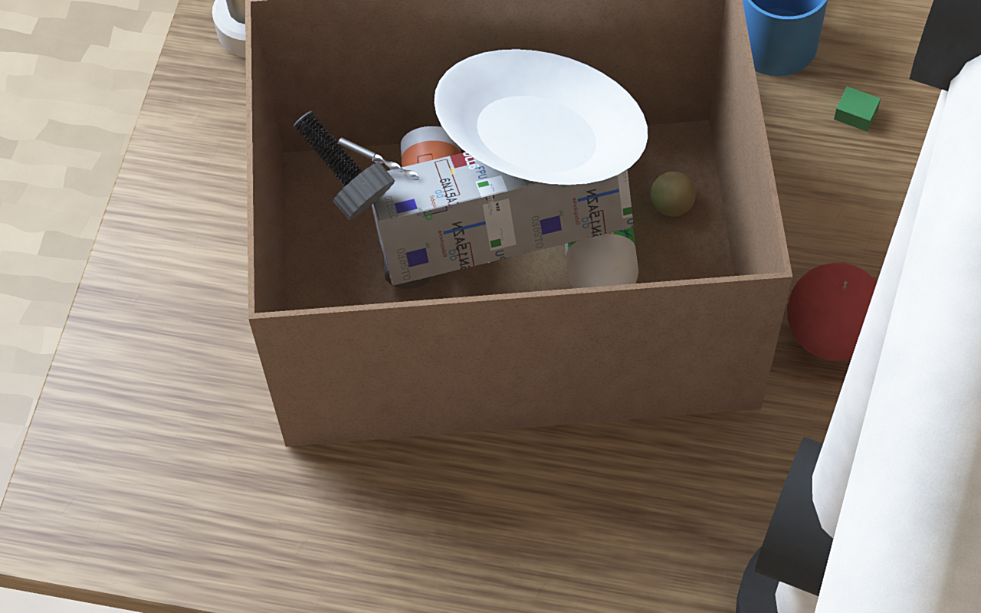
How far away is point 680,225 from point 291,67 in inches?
14.54

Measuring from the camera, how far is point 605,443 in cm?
150.9

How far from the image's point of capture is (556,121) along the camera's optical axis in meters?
1.48

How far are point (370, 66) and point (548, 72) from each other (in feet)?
0.52

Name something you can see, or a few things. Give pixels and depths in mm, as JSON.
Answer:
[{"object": "ball", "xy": [673, 194], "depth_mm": 1582}, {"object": "box", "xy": [487, 215], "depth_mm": 1449}]

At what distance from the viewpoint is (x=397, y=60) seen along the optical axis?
1550mm

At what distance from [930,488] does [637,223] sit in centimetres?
81.8

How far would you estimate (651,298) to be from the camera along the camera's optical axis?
4.401 feet

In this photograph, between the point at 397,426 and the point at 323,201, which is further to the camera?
the point at 323,201

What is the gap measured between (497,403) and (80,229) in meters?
1.11

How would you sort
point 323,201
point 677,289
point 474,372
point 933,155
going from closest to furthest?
1. point 933,155
2. point 677,289
3. point 474,372
4. point 323,201

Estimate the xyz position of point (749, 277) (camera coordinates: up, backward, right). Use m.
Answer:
(0.021, -1.330, 0.190)

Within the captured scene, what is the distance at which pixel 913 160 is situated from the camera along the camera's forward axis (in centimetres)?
164.0

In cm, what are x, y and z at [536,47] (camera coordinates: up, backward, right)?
(22.2, -154.9, 3.9)

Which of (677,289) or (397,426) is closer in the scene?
(677,289)

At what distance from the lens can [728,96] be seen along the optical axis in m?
1.54

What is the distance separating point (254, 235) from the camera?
1.36m

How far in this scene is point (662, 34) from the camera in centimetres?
154.8
